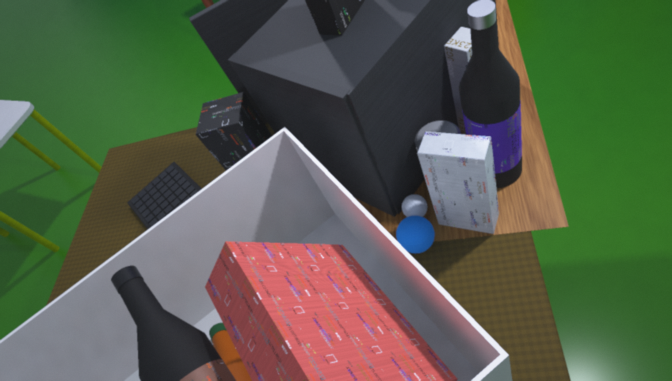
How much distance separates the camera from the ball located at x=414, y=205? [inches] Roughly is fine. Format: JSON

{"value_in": 28}

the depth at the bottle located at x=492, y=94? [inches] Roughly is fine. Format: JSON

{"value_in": 23}

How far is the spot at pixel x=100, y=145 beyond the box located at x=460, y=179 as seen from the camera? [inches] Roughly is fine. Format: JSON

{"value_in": 67}

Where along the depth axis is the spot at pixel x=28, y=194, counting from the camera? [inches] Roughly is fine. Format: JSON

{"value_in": 89}

